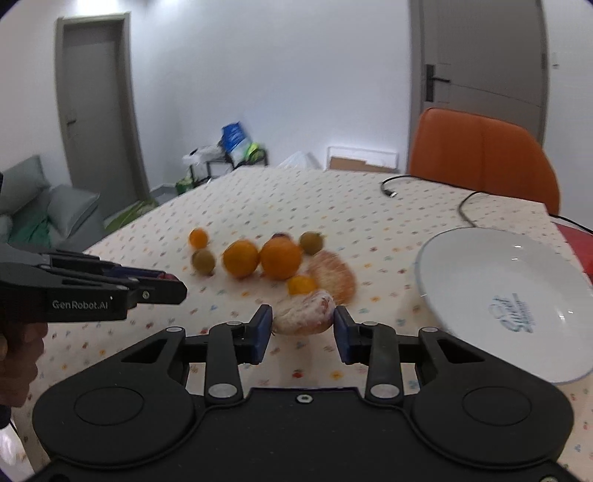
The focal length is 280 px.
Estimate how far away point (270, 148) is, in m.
1.960
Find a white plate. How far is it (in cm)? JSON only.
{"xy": [499, 290], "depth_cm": 23.0}
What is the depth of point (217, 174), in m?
2.225
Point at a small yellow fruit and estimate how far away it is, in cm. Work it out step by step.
Position in the image: (202, 260)
Edges: (194, 252), (213, 271)
Apparent size = √((213 − 194)² + (271 − 252)²) = 27 px
Actual size ≈ 2.8 cm
Distance = focal length × actual size / apparent size = 280 × 2.8 / 27 = 29.0 cm
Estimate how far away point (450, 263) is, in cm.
24.8
